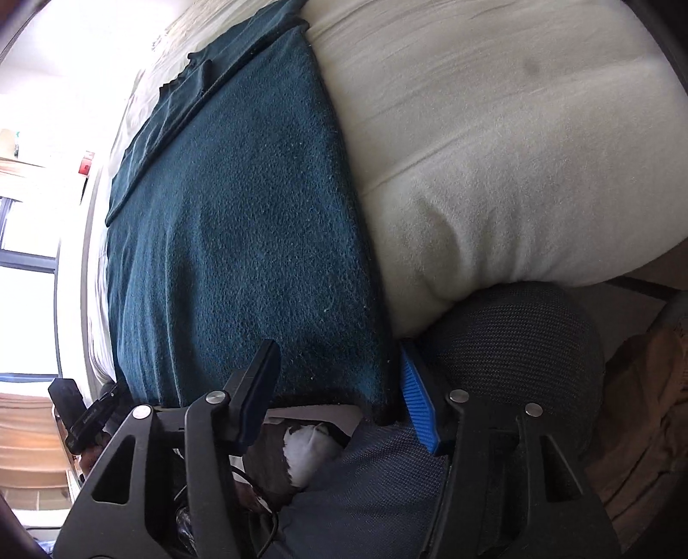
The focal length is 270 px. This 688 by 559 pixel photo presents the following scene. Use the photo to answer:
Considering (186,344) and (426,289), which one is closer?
(426,289)

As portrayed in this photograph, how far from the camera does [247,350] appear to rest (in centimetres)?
14.2

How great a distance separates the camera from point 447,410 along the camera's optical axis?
0.219ft

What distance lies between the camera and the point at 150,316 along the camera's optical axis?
212 mm

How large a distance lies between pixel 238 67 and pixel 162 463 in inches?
12.20

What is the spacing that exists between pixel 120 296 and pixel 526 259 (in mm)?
434

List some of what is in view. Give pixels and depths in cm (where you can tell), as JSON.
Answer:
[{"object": "garment", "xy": [241, 206], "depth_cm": 16.1}, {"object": "dark mesh chair", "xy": [516, 339]}]

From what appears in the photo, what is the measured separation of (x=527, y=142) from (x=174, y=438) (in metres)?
0.17

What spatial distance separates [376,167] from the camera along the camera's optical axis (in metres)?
0.12

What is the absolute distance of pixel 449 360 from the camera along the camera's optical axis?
0.10m

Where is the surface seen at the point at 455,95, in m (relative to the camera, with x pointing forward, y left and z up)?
(0.103, -0.059, 0.092)

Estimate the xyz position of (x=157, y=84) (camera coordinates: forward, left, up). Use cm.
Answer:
(39.4, 43.1, 45.5)

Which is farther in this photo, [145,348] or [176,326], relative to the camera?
[145,348]

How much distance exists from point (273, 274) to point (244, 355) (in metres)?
0.05

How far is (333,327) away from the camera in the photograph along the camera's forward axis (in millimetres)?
117

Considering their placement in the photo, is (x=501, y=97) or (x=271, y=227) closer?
(x=501, y=97)

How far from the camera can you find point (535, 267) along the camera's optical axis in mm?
90

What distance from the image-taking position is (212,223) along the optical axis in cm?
17.4
